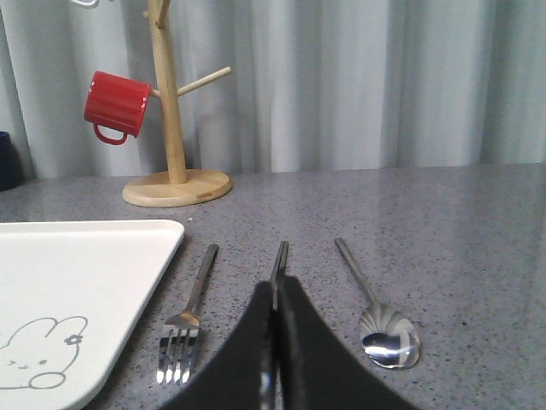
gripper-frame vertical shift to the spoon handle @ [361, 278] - 11.5 centimetres down
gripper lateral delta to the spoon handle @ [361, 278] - 7.0 centimetres right
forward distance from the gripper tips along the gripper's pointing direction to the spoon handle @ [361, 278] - 20.3 centimetres
